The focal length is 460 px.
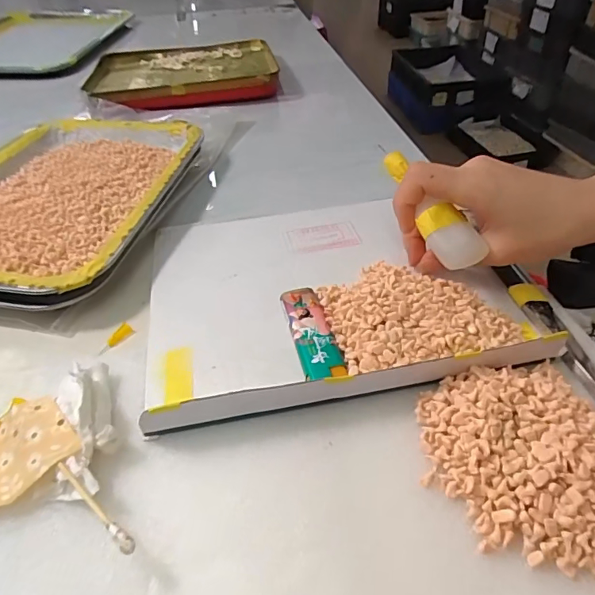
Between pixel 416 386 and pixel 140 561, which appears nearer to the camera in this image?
pixel 140 561

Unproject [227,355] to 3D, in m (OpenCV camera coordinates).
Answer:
(-0.042, 0.035, 0.278)

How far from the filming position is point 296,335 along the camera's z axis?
0.275m

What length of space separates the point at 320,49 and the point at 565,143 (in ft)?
5.384

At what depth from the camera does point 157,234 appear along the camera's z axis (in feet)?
1.267

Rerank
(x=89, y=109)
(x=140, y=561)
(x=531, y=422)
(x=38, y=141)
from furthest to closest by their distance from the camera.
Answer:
1. (x=89, y=109)
2. (x=38, y=141)
3. (x=531, y=422)
4. (x=140, y=561)

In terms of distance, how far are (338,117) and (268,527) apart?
464 mm

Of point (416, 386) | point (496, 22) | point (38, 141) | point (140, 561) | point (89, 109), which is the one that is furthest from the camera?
point (496, 22)

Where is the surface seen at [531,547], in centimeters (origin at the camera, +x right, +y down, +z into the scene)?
(9.8, 10.5, 19.3)

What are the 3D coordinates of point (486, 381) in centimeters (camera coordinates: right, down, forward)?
(9.9, 4.4, 24.2)

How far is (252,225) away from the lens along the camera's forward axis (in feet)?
1.279

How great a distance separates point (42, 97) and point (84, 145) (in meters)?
0.245

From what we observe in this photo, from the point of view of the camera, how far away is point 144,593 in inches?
7.51

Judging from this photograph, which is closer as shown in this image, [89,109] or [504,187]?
[504,187]

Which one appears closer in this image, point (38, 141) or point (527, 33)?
point (38, 141)

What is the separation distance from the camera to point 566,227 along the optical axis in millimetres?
268

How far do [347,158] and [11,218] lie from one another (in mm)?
314

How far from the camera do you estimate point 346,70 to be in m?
0.653

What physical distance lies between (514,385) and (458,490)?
63mm

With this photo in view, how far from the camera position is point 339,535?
20.7 cm

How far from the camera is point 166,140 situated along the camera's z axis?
0.469m

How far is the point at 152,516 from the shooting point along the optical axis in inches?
8.40
